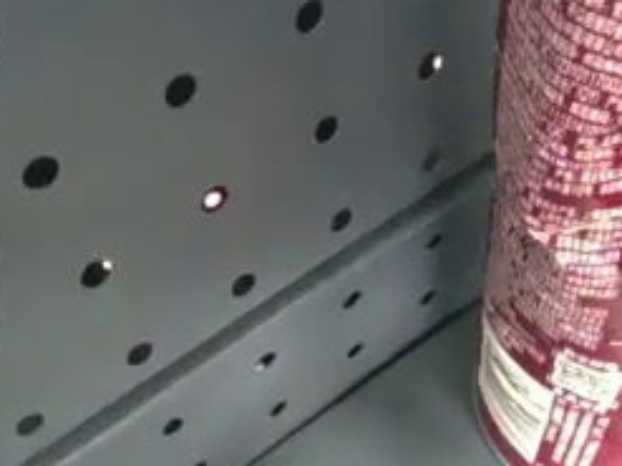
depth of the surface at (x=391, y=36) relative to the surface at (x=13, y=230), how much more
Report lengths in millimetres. Just about 26 millimeters.
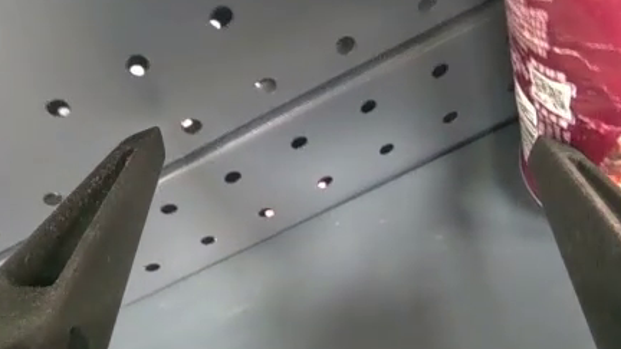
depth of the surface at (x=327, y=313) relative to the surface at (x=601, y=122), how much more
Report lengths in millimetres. Just about 66 millimeters.
